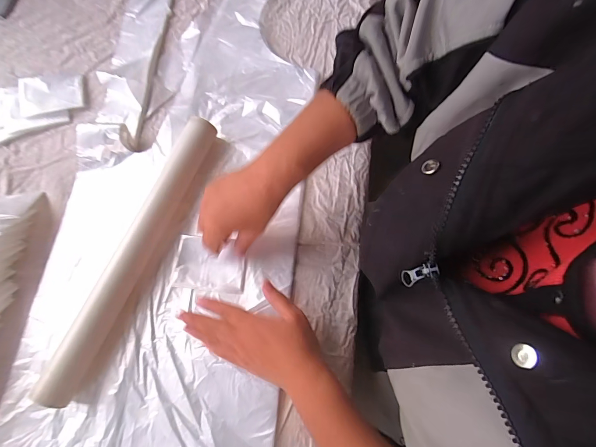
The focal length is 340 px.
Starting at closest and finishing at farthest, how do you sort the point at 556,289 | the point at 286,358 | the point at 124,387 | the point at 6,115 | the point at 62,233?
the point at 556,289 → the point at 286,358 → the point at 124,387 → the point at 62,233 → the point at 6,115

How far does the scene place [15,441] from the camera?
364 millimetres

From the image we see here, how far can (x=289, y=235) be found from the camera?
0.43 metres

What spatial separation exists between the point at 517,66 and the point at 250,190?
0.747 feet

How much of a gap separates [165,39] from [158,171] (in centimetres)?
22.6

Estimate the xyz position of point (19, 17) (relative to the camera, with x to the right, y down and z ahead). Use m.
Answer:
(-0.455, -0.336, 0.556)

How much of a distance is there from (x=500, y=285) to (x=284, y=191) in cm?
19.7

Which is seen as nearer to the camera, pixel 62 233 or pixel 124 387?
pixel 124 387

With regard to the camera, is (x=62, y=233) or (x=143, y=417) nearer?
(x=143, y=417)

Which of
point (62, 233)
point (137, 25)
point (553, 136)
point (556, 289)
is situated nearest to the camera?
point (553, 136)

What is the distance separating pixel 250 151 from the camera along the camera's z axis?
465 mm

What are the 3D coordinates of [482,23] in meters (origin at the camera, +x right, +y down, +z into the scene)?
(0.130, -0.141, 0.240)

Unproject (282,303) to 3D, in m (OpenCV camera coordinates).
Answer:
(-0.016, 0.087, 0.367)

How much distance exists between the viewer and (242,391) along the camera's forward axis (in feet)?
1.22

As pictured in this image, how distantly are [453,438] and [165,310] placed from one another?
322mm

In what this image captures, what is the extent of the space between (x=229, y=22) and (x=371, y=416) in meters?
0.62

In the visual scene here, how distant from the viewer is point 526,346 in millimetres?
157

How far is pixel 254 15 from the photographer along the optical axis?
1.727ft

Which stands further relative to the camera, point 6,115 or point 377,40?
point 6,115

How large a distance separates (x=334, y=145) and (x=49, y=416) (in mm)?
426

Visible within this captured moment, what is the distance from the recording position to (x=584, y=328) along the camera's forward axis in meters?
0.16

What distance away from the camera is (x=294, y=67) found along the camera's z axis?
1.626ft

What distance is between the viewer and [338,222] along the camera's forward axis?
43.5 centimetres
